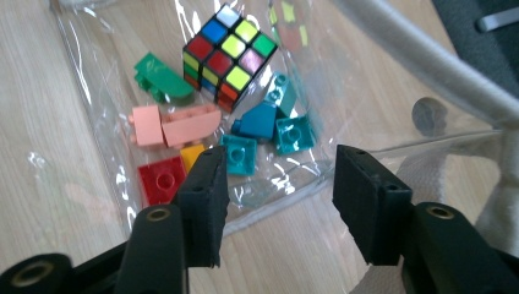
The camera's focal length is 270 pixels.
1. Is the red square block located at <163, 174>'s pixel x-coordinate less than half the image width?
yes
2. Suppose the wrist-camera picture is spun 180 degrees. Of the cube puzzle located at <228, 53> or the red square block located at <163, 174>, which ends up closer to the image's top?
the red square block
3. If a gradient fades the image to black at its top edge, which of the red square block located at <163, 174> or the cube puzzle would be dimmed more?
the cube puzzle
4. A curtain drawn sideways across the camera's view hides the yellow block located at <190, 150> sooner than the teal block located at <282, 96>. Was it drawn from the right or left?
left
